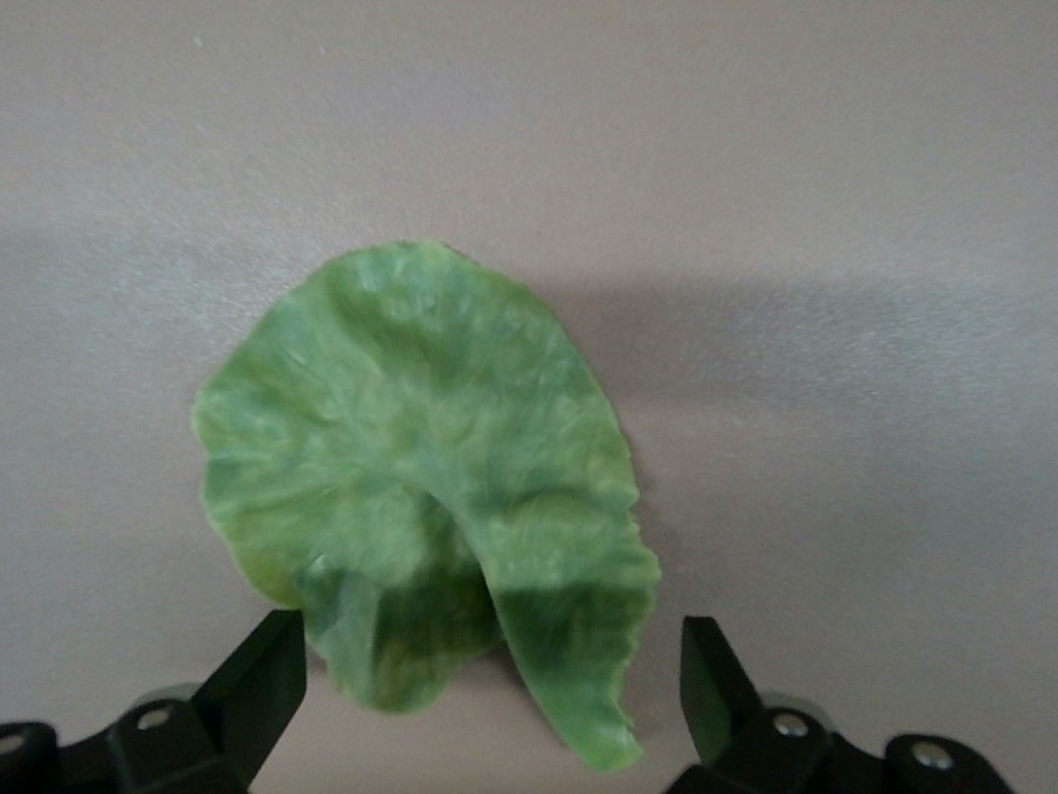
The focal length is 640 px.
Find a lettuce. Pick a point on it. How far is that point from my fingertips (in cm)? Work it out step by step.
Where the fingertips would meet: pixel (493, 646), depth ≈ 16.4 cm
Lettuce: pixel (420, 498), depth ≈ 16.1 cm
Forward = object depth − fingertip depth = 16.1 − 16.4 = -0.3 cm
Right of the fingertips ≈ -1.8 cm
Down from the fingertips ≈ -3.8 cm
Distance = √(forward² + right² + down²) = √((-0.3)² + (-1.8)² + (-3.8)²) = 4.2 cm
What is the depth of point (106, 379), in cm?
16.1
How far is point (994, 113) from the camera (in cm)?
16.1
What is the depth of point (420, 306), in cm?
15.6
